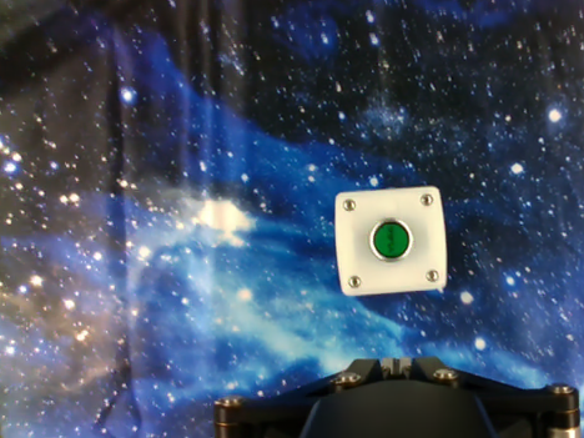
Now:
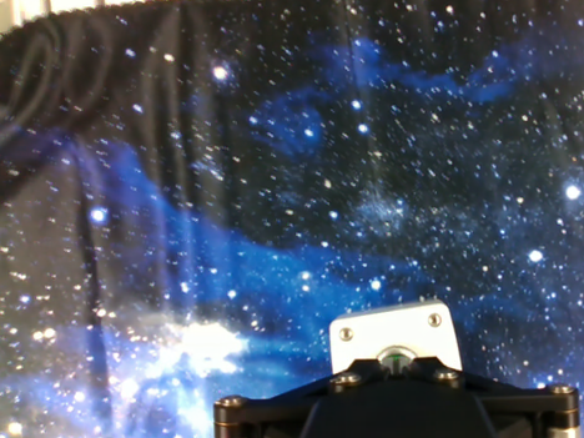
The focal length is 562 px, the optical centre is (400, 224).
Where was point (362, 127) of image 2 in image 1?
[374, 40]
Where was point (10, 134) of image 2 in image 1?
[55, 10]
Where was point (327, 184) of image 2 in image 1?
[338, 88]
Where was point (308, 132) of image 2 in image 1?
[325, 40]
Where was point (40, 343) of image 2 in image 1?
[65, 206]
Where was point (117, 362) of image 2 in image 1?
[135, 229]
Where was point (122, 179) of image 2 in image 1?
[153, 65]
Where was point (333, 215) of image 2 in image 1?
[341, 116]
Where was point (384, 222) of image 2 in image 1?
[386, 127]
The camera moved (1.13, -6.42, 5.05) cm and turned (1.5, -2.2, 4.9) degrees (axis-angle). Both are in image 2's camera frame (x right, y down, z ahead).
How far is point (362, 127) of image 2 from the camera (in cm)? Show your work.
Same point in image 1: (374, 40)
Lens distortion: small
Without the rotation = (374, 40) rotated by (-1.5, 2.2, -4.9) degrees = (381, 58)
Shift in y = 58 - 127 = -69 px
Pixels from centre = 58 - 224 = -166 px
Depth = (focal length * move down - pixels from centre * move ahead) / shift = (562 * (-6.42) - (-166) * 5.05) / (-69) = (-3608.04 - (-838.3)) / (-69) = -2769.74 / (-69) = 40.1 cm
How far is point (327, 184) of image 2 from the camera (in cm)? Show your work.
Same point in image 1: (338, 88)
Lens distortion: small
Without the rotation = (338, 88) rotated by (-1.5, 2.2, -4.9) degrees = (349, 109)
Shift in y = 109 - 184 = -75 px
Pixels from centre = 109 - 224 = -115 px
Depth = (focal length * move down - pixels from centre * move ahead) / shift = (562 * (-6.42) - (-115) * 5.05) / (-75) = (-3608.04 - (-580.75)) / (-75) = -3027.29 / (-75) = 40.4 cm
